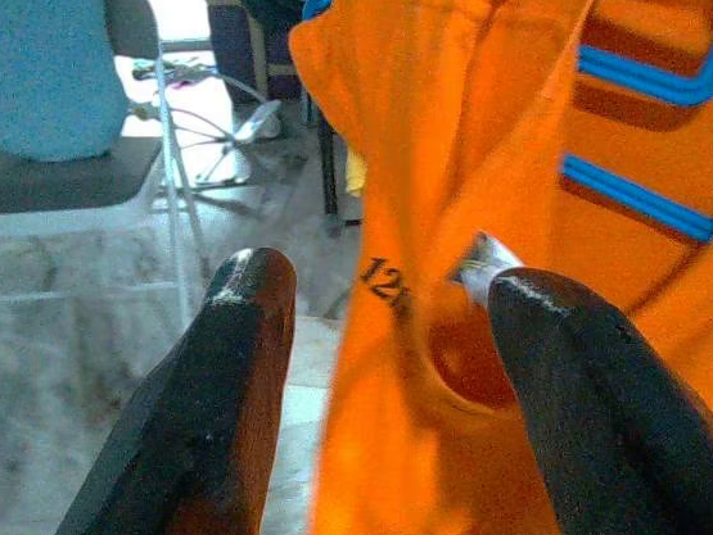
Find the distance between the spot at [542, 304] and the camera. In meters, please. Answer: Looks like 0.084 m.
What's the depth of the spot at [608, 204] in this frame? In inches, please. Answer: The depth is 8.0 in.
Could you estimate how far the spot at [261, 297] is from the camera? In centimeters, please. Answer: Around 8.1 cm.
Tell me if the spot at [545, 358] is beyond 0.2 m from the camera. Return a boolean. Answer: false
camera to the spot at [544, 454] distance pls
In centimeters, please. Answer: The spot at [544, 454] sits about 8.1 cm away.
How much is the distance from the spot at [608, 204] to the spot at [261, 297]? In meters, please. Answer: Straight line: 0.169 m.
